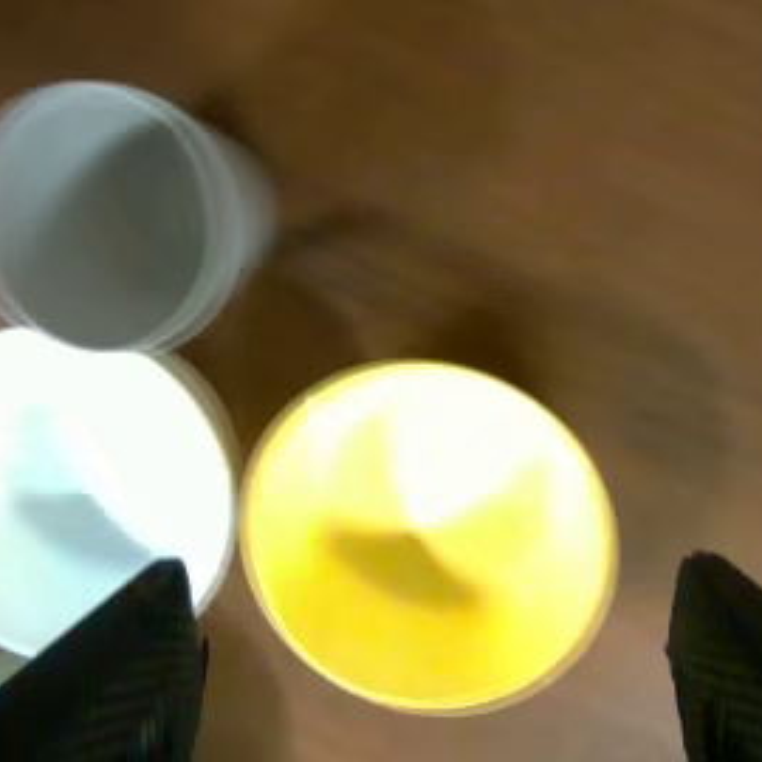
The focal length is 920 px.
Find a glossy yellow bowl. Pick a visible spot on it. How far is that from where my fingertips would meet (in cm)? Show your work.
Where the fingertips would meet: at (437, 606), depth ≈ 9.5 cm
Glossy yellow bowl: at (427, 509), depth ≈ 34.6 cm
Forward = object depth - fingertip depth = 34.6 - 9.5 = 25.1 cm
Right of the fingertips ≈ -0.6 cm
Down from the fingertips ≈ 5.2 cm
Distance = sqrt(forward^2 + right^2 + down^2) = sqrt(25.1^2 + (-0.6)^2 + 5.2^2) = 25.6 cm
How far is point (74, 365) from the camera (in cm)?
35.0
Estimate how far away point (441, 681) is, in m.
0.318
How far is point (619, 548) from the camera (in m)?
0.345
